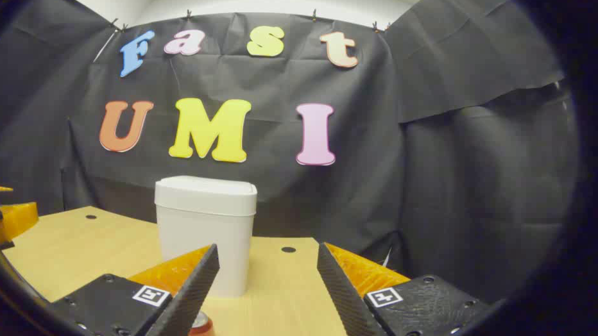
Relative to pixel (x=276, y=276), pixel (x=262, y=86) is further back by 14.3 inches.
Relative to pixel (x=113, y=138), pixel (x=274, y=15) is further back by 8.0 inches.
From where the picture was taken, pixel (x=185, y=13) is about 30.2 inches away.
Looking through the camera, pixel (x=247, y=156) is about 32.9 inches away.
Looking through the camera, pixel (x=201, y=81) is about 31.3 inches away.
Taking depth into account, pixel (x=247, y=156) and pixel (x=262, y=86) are 14.8 inches apart.
